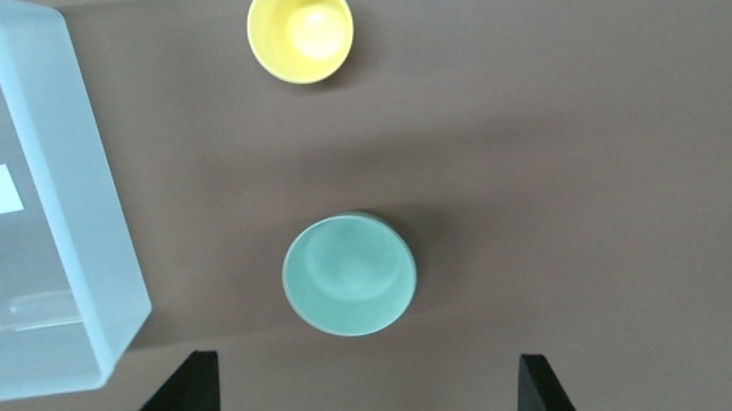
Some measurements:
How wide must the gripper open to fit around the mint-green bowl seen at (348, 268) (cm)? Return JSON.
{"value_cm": 12.5}

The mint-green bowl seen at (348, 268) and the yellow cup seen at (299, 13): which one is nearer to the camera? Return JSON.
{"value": "yellow cup"}

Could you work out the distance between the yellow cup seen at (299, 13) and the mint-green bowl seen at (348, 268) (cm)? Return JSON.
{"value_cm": 24.9}

